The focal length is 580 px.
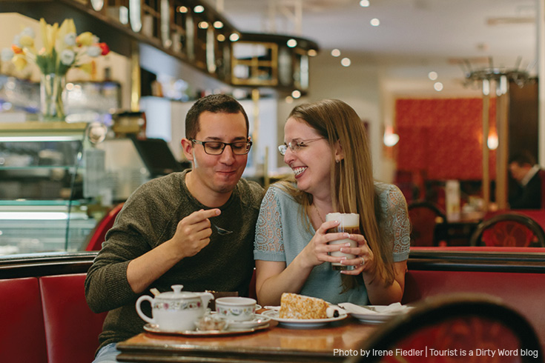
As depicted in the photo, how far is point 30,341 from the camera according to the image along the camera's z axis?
75.2 inches

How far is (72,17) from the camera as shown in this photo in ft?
13.9

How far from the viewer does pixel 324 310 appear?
56.2 inches

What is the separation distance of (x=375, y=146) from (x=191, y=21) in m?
7.96

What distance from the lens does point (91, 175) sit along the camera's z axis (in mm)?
3230

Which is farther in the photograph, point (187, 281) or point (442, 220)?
point (442, 220)

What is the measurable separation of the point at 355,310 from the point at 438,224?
10.7ft

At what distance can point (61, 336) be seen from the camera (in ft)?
6.49

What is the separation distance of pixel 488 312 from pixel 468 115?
1794 cm

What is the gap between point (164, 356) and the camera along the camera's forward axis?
1204 mm

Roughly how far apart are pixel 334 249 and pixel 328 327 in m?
0.22

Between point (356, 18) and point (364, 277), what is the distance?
8.45m

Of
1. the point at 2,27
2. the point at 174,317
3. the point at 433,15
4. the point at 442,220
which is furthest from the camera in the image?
the point at 433,15

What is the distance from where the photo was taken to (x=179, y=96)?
30.4ft

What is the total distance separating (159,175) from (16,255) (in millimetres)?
1758

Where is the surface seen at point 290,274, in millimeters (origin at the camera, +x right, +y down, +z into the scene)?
(53, 276, 1720)

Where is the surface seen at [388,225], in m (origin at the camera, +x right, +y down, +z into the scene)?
(0.38, 0.15, 1.91)

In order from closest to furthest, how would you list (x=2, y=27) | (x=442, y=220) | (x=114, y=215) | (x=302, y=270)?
(x=302, y=270) → (x=114, y=215) → (x=442, y=220) → (x=2, y=27)

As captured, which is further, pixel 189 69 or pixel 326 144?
pixel 189 69

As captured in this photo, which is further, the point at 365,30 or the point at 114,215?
the point at 365,30

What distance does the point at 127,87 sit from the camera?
7.16 meters

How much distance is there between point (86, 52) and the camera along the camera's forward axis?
3.42 meters

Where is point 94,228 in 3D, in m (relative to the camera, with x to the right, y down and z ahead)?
(-0.86, 0.23, 2.79)
